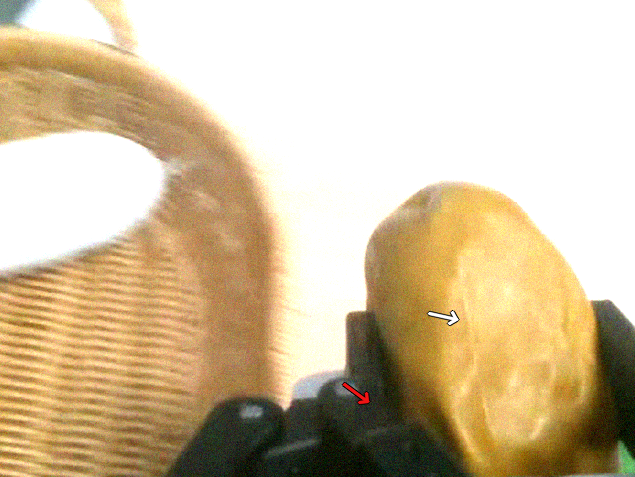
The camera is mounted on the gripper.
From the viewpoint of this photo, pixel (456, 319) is one hundred forty-nine millimetres away.
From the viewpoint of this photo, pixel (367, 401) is one hundred thirty-two millimetres away.
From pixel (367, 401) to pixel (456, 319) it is twenty-six millimetres.
